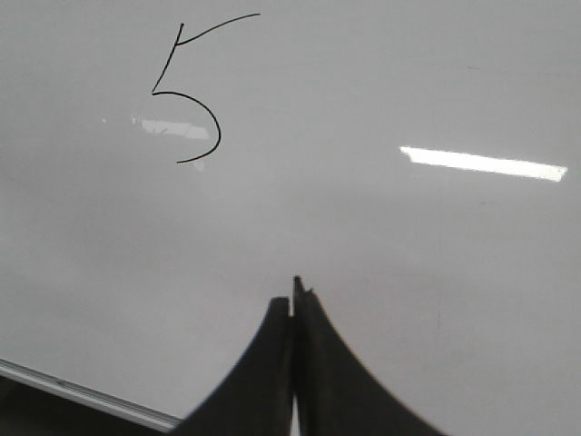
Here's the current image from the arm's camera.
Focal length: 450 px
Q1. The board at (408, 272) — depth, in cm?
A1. 36.1 cm

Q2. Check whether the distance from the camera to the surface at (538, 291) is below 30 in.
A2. yes

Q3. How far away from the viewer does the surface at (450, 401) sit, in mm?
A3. 357 mm

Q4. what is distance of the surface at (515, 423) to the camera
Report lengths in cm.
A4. 34.4 cm

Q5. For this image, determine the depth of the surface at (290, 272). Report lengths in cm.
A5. 39.1 cm

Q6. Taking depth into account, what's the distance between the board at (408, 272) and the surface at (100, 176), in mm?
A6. 306 mm

